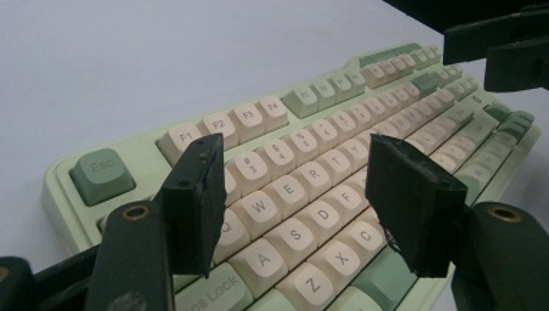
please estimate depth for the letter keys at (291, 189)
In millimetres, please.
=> About 147 mm
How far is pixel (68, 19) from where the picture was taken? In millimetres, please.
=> About 252 mm
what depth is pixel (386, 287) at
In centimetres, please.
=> About 12.8 cm
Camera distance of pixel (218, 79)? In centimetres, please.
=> About 24.9 cm
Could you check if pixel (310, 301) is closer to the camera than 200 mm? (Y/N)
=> Y
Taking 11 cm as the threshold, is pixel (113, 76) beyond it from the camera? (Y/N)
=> Y
